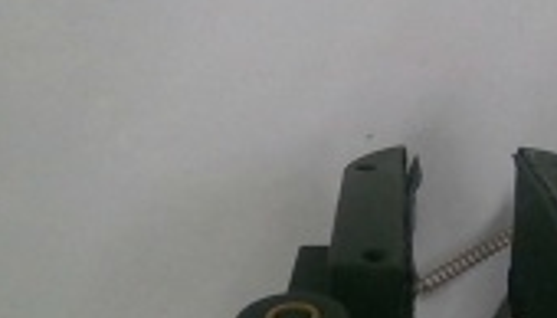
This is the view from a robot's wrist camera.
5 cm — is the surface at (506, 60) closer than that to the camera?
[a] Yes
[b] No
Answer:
[b]
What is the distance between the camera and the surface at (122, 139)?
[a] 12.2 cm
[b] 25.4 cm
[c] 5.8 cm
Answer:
[a]
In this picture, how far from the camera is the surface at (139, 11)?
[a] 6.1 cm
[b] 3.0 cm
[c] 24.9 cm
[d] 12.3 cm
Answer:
[d]
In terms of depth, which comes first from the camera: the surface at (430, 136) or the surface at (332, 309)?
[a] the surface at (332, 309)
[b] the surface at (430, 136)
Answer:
[a]
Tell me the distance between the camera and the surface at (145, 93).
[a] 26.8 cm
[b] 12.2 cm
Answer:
[b]
